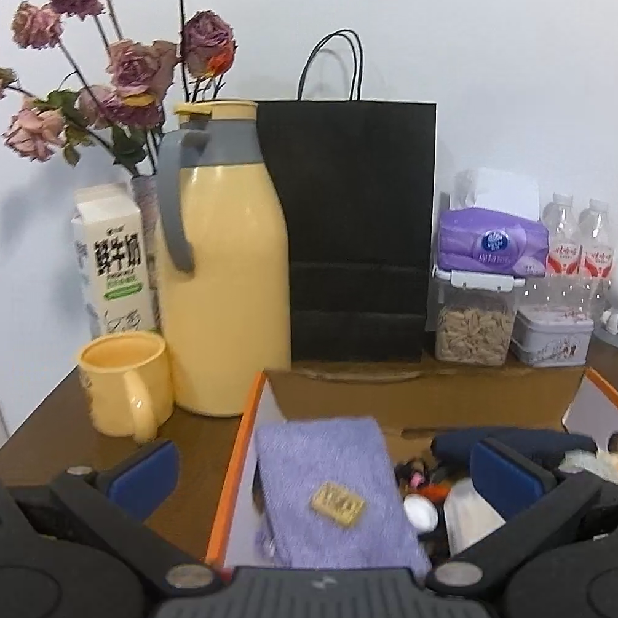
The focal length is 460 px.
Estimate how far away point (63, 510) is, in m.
0.078
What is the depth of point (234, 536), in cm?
24.0
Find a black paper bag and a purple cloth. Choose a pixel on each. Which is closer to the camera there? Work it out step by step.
Black paper bag: pixel (351, 169), depth: about 52.1 cm
Purple cloth: pixel (299, 455), depth: about 32.2 cm
Depths: 32.2 < 52.1
Closer to the camera: purple cloth
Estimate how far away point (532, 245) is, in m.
0.504
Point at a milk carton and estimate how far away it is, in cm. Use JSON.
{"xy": [112, 261], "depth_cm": 49.4}
